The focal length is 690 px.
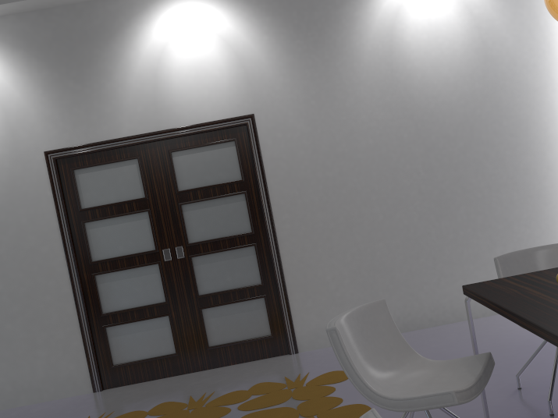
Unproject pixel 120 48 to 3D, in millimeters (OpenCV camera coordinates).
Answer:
(-1304, -1321, 5771)

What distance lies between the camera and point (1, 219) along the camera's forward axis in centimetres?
581

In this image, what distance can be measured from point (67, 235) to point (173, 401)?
1689mm

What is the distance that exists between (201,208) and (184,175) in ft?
1.02

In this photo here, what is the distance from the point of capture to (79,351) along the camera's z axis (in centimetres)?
585

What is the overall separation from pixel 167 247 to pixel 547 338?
3.95 m

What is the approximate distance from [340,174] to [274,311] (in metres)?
1.30

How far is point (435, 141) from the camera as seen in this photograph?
583 cm

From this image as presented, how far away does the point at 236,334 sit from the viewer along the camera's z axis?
5.90m

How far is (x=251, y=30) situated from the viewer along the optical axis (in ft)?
19.0

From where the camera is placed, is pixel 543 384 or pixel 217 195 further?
pixel 217 195

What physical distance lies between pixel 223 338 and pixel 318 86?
2.28 m

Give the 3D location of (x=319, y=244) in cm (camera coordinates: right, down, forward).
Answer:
(34, 30, 585)

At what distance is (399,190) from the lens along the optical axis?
5843 mm

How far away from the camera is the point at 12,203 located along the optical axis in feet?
19.0

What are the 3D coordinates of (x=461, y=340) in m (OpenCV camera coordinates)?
(1.41, 1.02, 5.30)

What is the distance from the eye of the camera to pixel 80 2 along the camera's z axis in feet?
18.9

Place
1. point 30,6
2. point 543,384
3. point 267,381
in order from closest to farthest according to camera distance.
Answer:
1. point 543,384
2. point 267,381
3. point 30,6

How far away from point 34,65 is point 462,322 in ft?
13.7

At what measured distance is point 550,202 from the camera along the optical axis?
231 inches

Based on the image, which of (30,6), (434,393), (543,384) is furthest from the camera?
(30,6)

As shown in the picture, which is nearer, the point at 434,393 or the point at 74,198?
the point at 434,393

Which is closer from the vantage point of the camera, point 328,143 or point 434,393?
point 434,393
